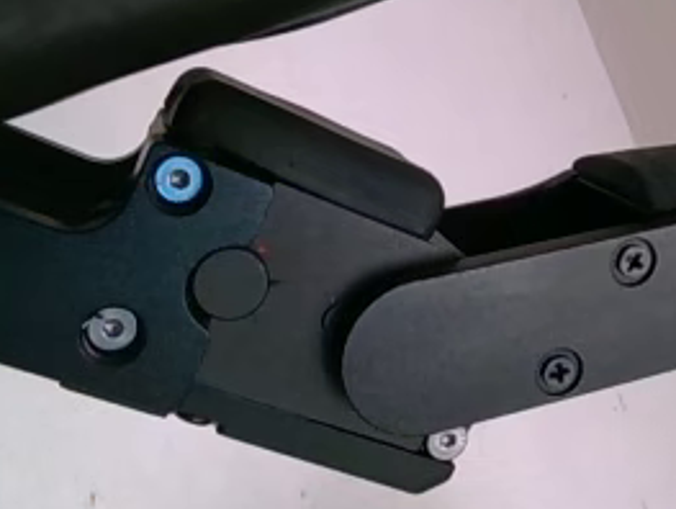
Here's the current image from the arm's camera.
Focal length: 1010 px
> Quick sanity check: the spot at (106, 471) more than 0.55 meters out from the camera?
no
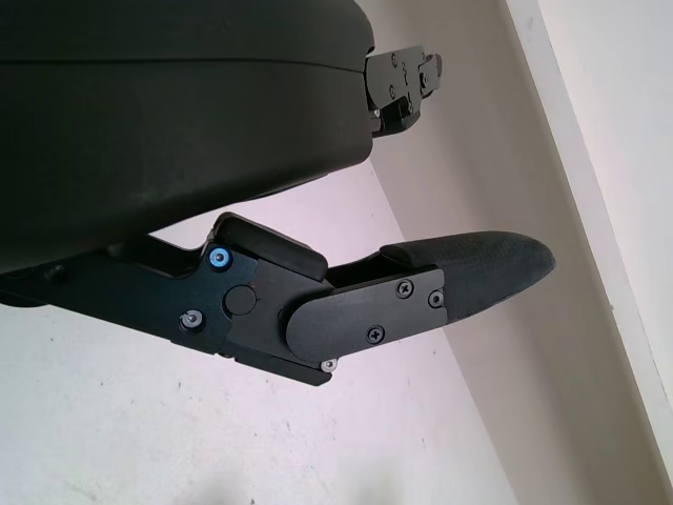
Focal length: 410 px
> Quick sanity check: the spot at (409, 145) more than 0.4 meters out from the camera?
yes
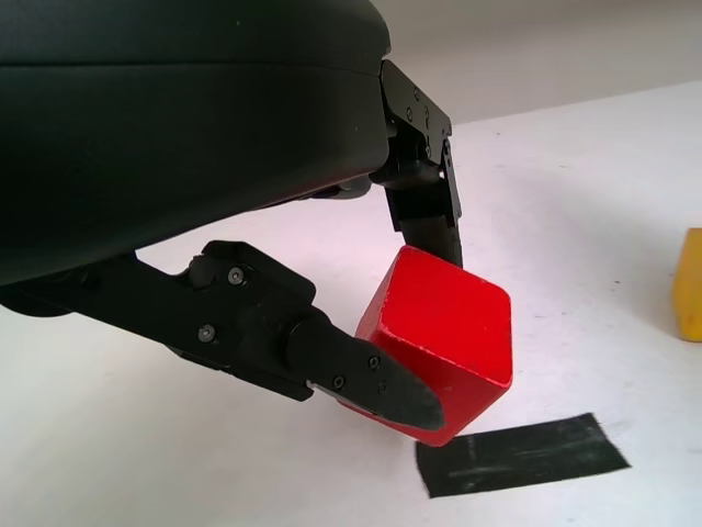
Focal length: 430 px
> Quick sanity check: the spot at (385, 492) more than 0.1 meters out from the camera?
yes
